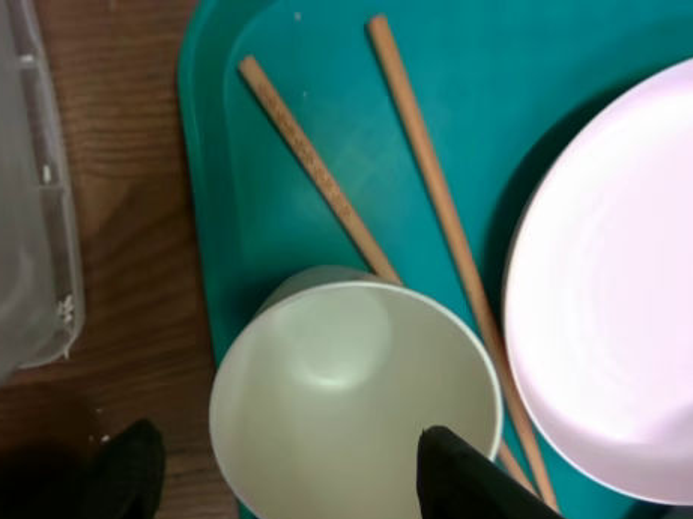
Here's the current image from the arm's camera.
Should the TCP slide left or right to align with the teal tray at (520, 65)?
Right, judging by the image.
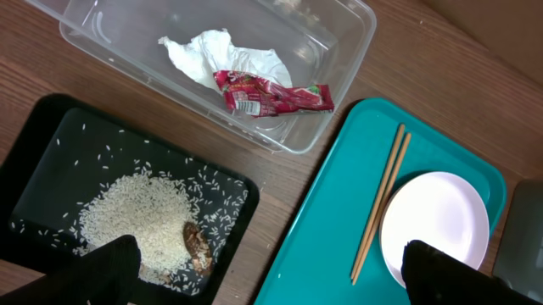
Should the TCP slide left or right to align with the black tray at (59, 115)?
Left, judging by the image.
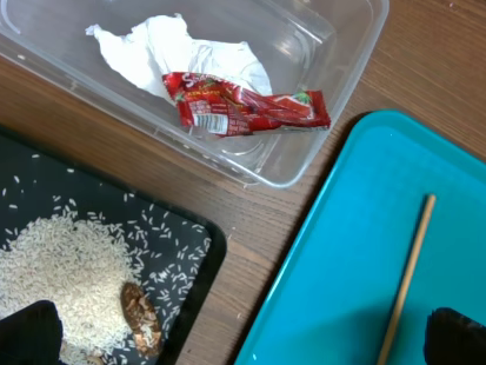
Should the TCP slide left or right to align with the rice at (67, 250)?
Left, judging by the image.
